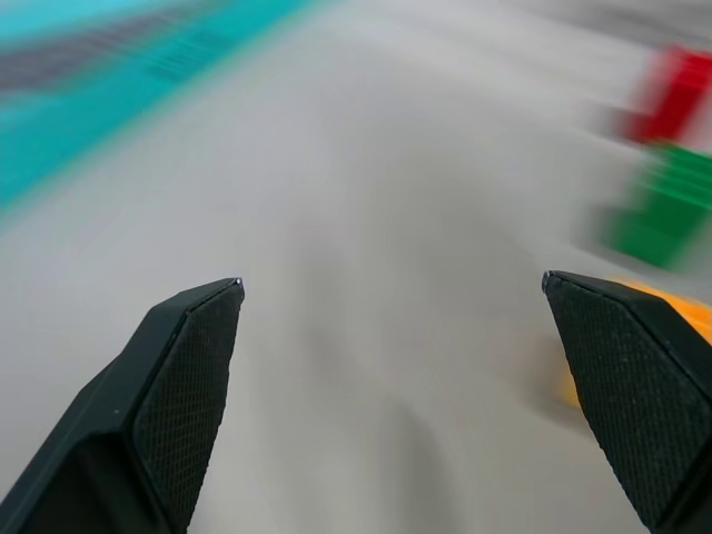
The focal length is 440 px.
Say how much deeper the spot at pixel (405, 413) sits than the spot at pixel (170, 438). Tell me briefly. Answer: The gap is 8.6 centimetres.
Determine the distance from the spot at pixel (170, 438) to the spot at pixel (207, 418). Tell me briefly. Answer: My estimate is 1.5 centimetres.
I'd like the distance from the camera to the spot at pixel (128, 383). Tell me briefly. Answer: Its depth is about 6.0 centimetres.
